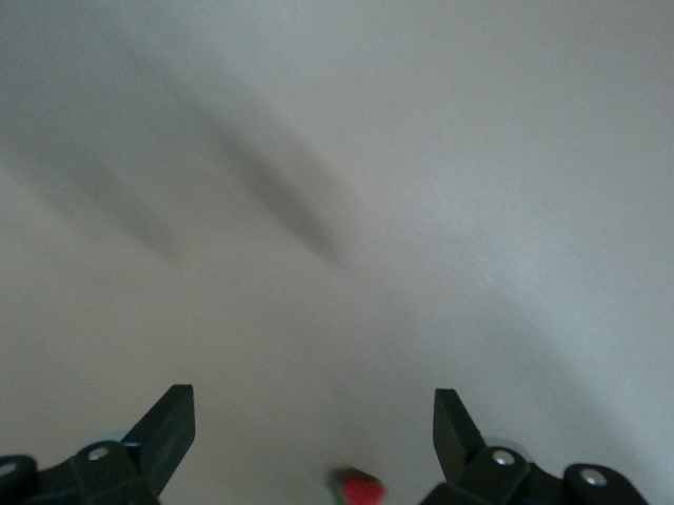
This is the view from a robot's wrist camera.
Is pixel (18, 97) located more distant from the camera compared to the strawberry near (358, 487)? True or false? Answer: false
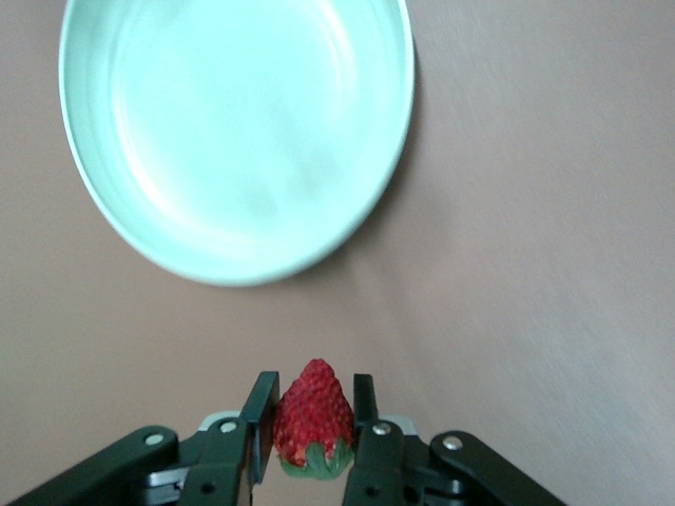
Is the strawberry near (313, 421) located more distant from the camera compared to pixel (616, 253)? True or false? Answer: false
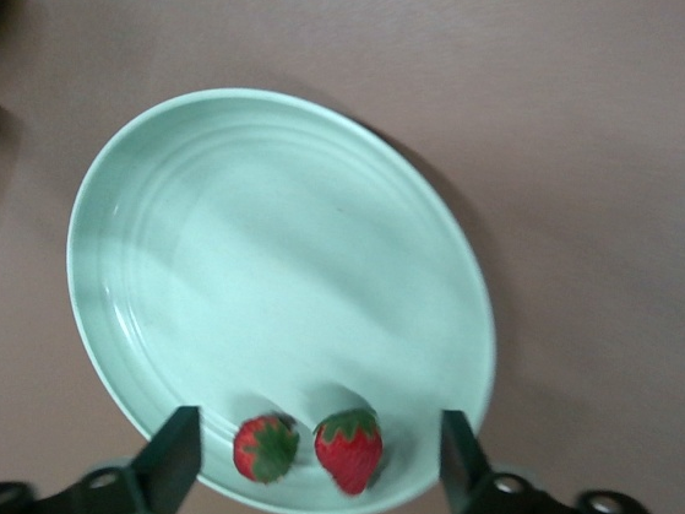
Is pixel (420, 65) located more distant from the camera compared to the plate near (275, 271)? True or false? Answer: false
